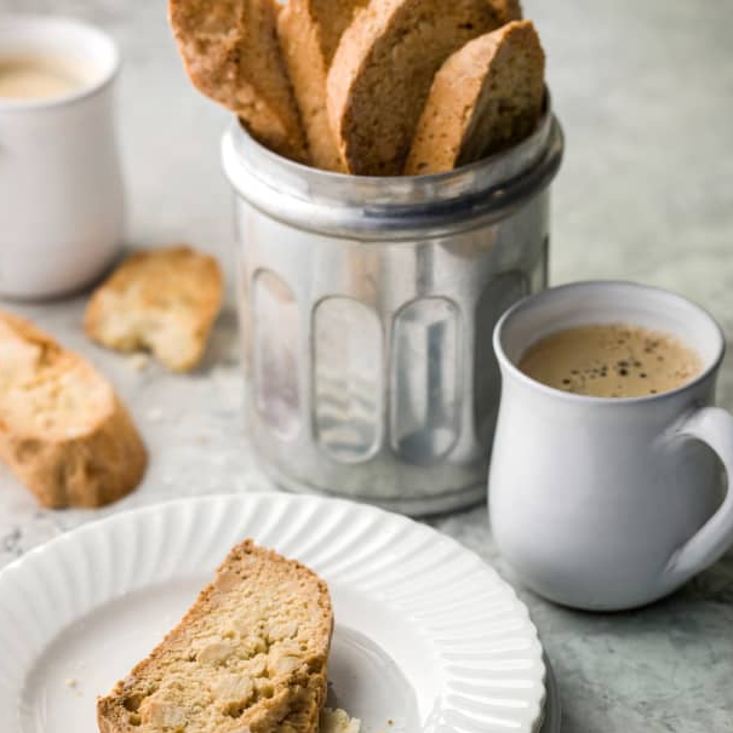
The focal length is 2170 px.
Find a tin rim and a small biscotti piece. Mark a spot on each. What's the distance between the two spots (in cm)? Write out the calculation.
Tin rim: pixel (394, 194), depth ≈ 70.6 cm
Small biscotti piece: pixel (29, 404), depth ≈ 79.2 cm
Difference across the image ≈ 14.8 cm
Depth difference = 79.2 − 70.6 = 8.6 cm
Straight-line distance = √(difference across the image² + depth difference²) = √(14.8² + 8.6²) = 17.1 cm
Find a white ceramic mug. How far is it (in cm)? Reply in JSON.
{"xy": [617, 459], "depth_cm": 68.7}
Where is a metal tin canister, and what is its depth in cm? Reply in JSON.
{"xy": [383, 316], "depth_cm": 73.4}
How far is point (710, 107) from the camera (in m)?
1.033
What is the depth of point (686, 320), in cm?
72.2
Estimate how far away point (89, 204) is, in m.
0.877
